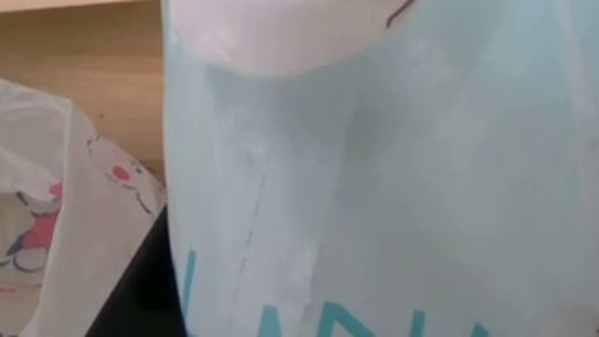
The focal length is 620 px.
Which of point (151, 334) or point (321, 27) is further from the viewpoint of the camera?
point (151, 334)

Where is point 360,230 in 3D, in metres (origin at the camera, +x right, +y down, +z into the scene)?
(0.007, 0.007, 0.064)

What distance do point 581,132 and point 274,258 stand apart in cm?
3.5

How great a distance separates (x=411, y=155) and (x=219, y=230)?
23 millimetres

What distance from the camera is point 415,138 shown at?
6.2 cm

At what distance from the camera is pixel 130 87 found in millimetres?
570

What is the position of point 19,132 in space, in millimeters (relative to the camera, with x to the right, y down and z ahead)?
(-167, -21, 383)

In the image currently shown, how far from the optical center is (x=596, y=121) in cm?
6.2

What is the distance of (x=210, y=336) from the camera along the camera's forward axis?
0.073m

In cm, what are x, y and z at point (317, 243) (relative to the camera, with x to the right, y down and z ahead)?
(0.2, 0.8, 6.6)

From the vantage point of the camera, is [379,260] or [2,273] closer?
[379,260]

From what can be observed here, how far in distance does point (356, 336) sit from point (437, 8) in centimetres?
3.6

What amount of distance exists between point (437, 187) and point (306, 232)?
0.048 ft

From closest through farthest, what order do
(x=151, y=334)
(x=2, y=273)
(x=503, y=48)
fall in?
(x=503, y=48) < (x=151, y=334) < (x=2, y=273)

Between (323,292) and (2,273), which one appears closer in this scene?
(323,292)

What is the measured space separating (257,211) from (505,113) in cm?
2.8

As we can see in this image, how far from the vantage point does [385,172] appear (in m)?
0.063

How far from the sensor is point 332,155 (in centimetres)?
6.4

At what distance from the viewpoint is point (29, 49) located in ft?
1.960

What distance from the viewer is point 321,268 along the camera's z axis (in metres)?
0.066

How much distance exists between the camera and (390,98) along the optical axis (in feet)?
0.202

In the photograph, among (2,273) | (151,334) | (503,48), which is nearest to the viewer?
(503,48)
